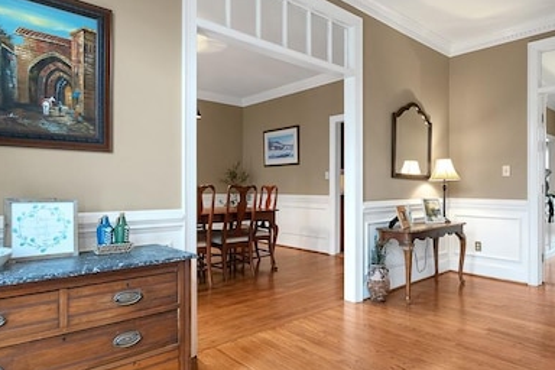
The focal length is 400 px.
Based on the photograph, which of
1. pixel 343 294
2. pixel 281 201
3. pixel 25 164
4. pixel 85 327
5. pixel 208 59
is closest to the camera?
pixel 85 327

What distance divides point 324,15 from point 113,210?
89.7 inches

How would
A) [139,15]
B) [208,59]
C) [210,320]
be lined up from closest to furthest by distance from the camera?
[139,15], [210,320], [208,59]

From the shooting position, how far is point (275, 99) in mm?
6868

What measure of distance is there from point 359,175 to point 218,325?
1.73 metres

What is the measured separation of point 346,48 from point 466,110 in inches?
75.2

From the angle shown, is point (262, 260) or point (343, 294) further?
point (262, 260)

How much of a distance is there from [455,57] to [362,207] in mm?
2453

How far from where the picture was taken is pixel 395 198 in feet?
12.9

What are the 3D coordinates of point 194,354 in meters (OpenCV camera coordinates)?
(-0.48, 1.01, 2.38)

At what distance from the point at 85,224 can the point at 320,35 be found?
232 centimetres

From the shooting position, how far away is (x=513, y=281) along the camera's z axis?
4032 mm

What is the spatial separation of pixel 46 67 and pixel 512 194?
423 cm

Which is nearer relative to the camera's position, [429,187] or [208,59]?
[429,187]

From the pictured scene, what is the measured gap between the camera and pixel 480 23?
4098mm

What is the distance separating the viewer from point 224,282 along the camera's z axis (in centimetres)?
431

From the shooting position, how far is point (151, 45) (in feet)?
7.57

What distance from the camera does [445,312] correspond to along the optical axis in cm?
314

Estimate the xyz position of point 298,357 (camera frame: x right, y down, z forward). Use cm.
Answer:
(14, 107, 242)

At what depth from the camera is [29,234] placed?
1.79m

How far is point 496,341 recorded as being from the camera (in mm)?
2545

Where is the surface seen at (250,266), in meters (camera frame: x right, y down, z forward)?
(-0.31, 1.00, 4.88)

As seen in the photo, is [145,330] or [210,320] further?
[210,320]
